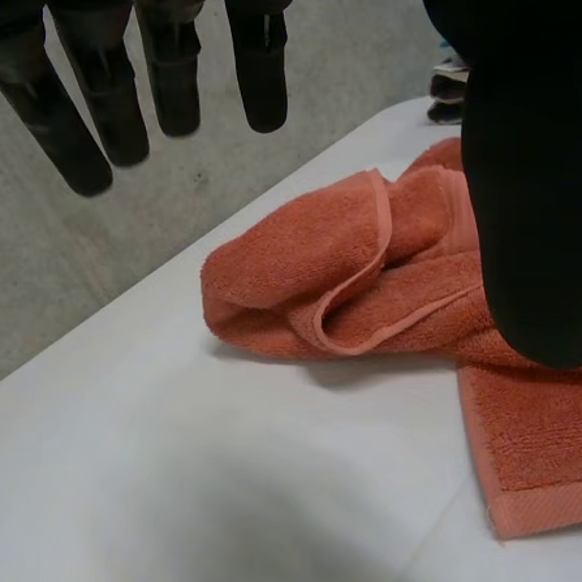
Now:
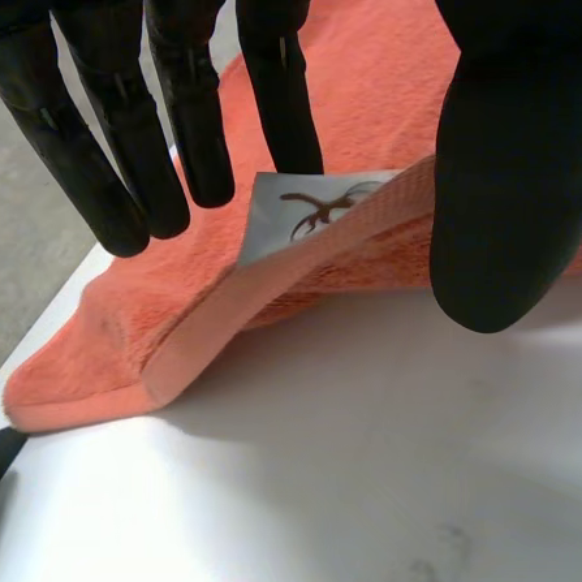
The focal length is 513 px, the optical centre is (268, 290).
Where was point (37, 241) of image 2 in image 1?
out of view
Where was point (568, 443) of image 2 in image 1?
out of view
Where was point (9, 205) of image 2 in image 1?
out of view
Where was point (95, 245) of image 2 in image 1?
[41, 352]
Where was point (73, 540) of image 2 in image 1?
out of view
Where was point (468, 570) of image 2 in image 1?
out of view
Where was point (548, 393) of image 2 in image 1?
out of view
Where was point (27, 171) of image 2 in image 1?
out of view
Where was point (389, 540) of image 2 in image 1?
out of view
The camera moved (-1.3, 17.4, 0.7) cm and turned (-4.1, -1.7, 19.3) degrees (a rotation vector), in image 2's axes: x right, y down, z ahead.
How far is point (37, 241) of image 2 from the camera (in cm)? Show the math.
Match in image 1: out of view, so can't triangulate
Depth ≈ 60.0 cm
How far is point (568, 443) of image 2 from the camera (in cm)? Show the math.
Match in image 1: out of view, so can't triangulate
Depth ≈ 10.1 cm
